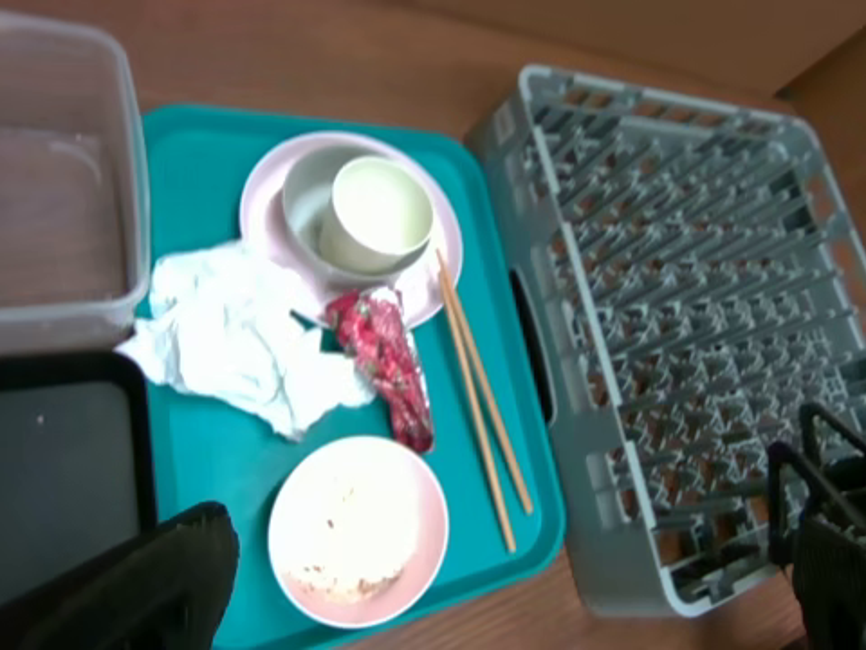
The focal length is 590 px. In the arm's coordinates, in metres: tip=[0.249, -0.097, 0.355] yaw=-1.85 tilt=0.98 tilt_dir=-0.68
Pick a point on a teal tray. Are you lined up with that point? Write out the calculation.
Teal tray: pixel (224, 461)
Spot straight below the gripper: (232, 566)
Offset right in the image ≈ -0.017 m
Offset up in the image ≈ 0.067 m
Image right, in the arm's axes = (cos(yaw), sin(yaw)) = (cos(-1.85), sin(-1.85)) = (-0.276, -0.961)
Image up, in the arm's axes = (-sin(yaw), cos(yaw)) = (0.961, -0.276)
Move = offset right × image right + offset up × image up = -0.017 × (-0.276, -0.961) + 0.067 × (0.961, -0.276) = (0.069, -0.002) m
New position = tip + move = (0.249, -0.097) + (0.069, -0.002) = (0.318, -0.099) m
Length of the move = √(0.069² + (-0.002)²) = 0.069 m
Lined up (within 0.02 m)? 0.069 ≥ 0.02, so no
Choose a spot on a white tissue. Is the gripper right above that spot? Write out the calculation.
White tissue: pixel (221, 345)
Spot straight below the gripper: (232, 566)
Offset right in the image ≈ -0.037 m
Offset up in the image ≈ 0.136 m
Image right, in the arm's axes = (cos(yaw), sin(yaw)) = (cos(-1.85), sin(-1.85)) = (-0.276, -0.961)
Image up, in the arm's axes = (-sin(yaw), cos(yaw)) = (0.961, -0.276)
Move = offset right × image right + offset up × image up = -0.037 × (-0.276, -0.961) + 0.136 × (0.961, -0.276) = (0.141, -0.002) m
New position = tip + move = (0.249, -0.097) + (0.141, -0.002) = (0.390, -0.099) m
Length of the move = √(0.141² + (-0.002)²) = 0.141 m
Lined up (within 0.02 m)? 0.141 ≥ 0.02, so no
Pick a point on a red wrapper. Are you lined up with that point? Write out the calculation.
Red wrapper: pixel (365, 316)
Spot straight below the gripper: (232, 566)
Offset right in the image ≈ 0.054 m
Offset up in the image ≈ 0.177 m
Image right, in the arm's axes = (cos(yaw), sin(yaw)) = (cos(-1.85), sin(-1.85)) = (-0.276, -0.961)
Image up, in the arm's axes = (-sin(yaw), cos(yaw)) = (0.961, -0.276)
Move = offset right × image right + offset up × image up = 0.054 × (-0.276, -0.961) + 0.177 × (0.961, -0.276) = (0.155, -0.101) m
New position = tip + move = (0.249, -0.097) + (0.155, -0.101) = (0.404, -0.198) m
Length of the move = √(0.155² + (-0.101)²) = 0.185 m
Lined up (within 0.02 m)? 0.185 ≥ 0.02, so no
